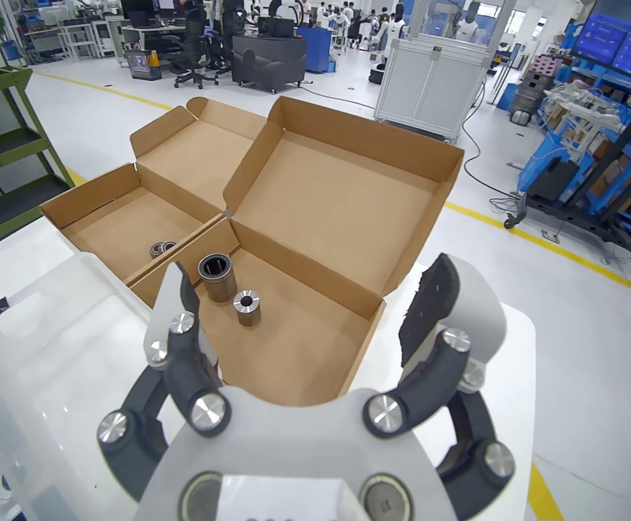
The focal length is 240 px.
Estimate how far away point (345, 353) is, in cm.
35.9
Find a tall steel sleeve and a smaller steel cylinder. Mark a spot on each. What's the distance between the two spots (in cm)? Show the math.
Tall steel sleeve: at (216, 276), depth ≈ 35.2 cm
Smaller steel cylinder: at (246, 306), depth ≈ 36.9 cm
Gap in the image plane ≈ 6.3 cm
Depth gap = 36.9 - 35.2 = 1.7 cm
Distance = √(gap in the image plane² + depth gap²) = √(6.3² + 1.7²) = 6.5 cm
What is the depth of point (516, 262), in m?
1.33
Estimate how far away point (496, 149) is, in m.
2.44
